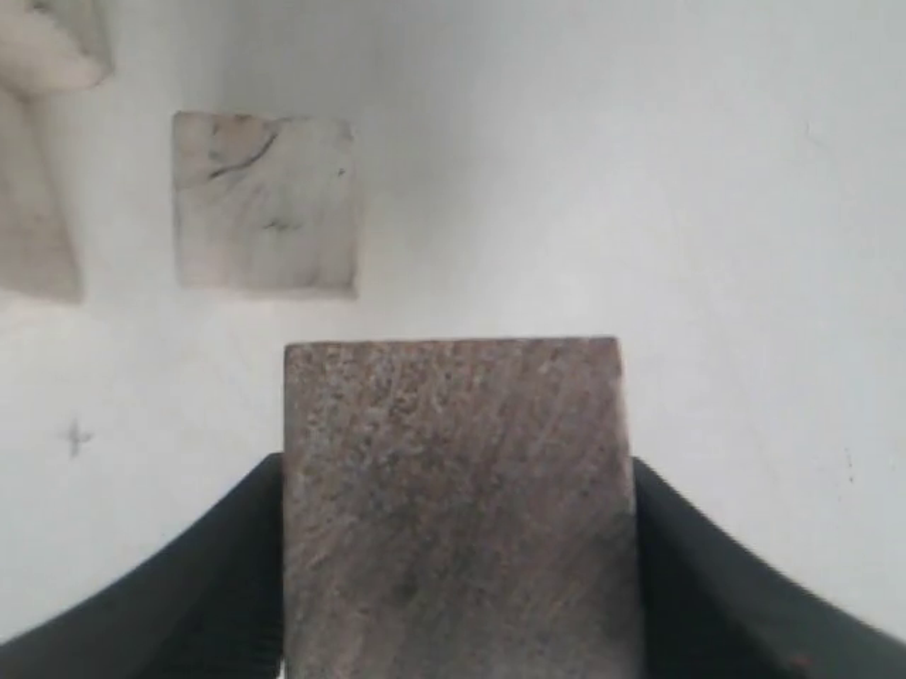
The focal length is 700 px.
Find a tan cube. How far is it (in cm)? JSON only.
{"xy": [453, 497], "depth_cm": 9.1}
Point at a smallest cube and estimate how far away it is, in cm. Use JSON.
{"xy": [265, 200], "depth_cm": 15.3}
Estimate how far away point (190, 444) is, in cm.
18.6
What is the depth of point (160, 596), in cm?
7.4
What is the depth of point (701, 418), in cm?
20.1
